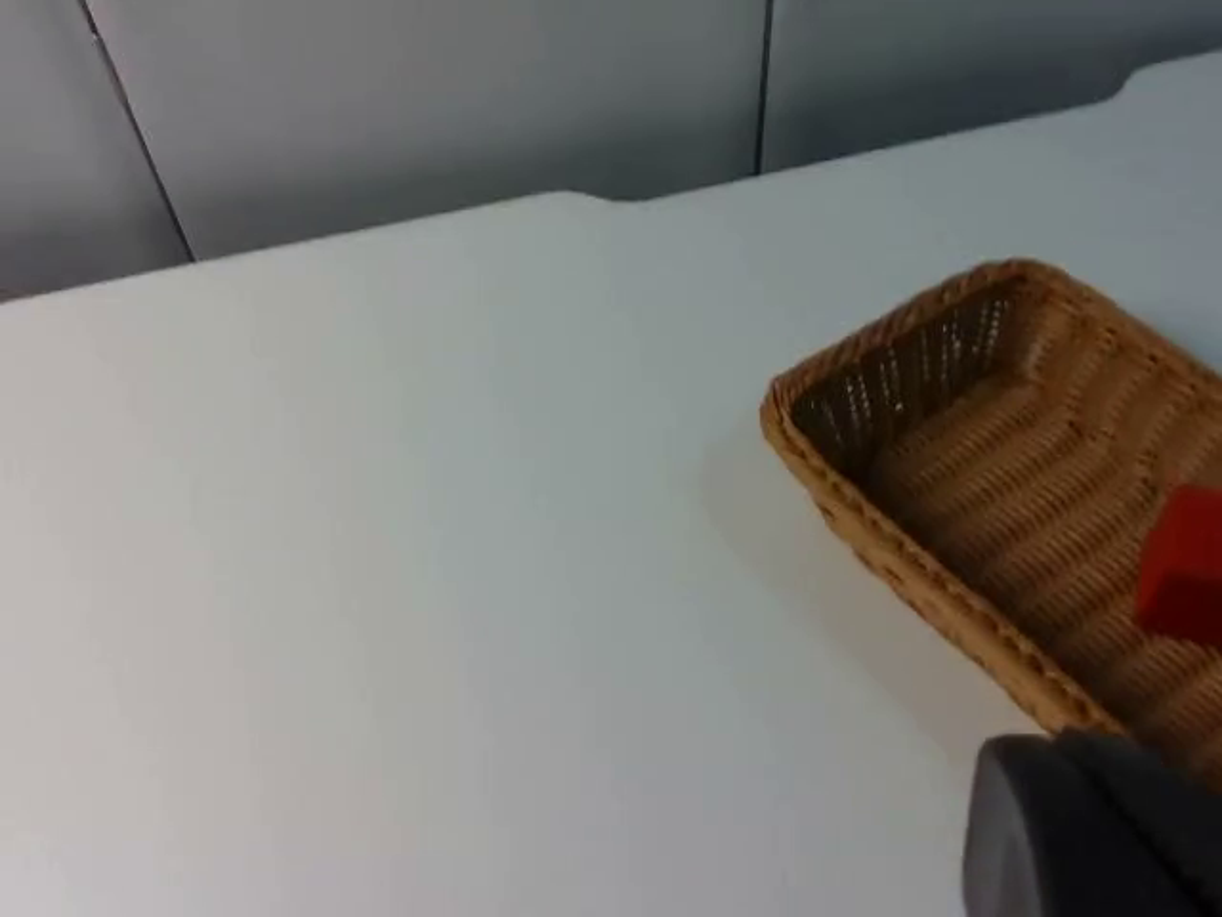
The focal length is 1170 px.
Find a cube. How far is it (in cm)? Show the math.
Position in the image: (1184, 564)
Edge pixels: (1178, 490), (1178, 639)
Apparent size = 639 − 490 = 149 px
Real size ≈ 6.6 cm
Distance from the camera = focal length × real size / apparent size = 1170 × 6.6 / 149 = 51.8 cm
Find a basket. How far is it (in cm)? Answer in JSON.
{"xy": [898, 545], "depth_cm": 51.0}
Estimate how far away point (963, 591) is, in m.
0.490
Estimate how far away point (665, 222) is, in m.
0.759
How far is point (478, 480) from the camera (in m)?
0.628
